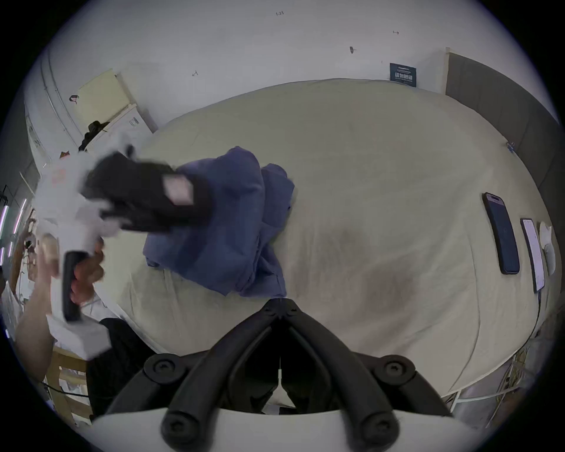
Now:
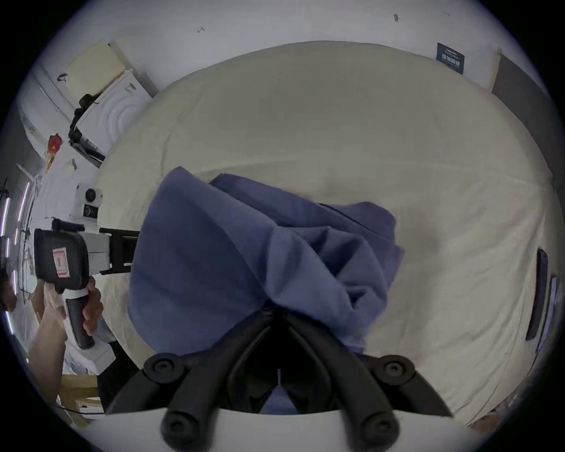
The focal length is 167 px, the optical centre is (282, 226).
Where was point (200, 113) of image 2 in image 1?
[198, 146]
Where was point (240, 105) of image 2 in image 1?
[224, 141]
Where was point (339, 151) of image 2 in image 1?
[275, 159]
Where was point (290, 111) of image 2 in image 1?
[253, 142]
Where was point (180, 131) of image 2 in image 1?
[184, 158]
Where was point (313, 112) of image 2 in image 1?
[266, 141]
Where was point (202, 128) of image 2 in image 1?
[199, 155]
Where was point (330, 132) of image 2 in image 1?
[273, 150]
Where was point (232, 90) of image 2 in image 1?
[219, 130]
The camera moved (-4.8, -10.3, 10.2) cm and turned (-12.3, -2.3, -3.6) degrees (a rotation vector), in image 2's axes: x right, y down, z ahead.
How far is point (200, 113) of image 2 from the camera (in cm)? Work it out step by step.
Match in image 1: (198, 146)
Lens distortion: too large to triangulate
Estimated depth ≈ 25.8 cm
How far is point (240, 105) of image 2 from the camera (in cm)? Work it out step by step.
Match in image 1: (224, 141)
Lens distortion: too large to triangulate
Estimated depth ≈ 22.6 cm
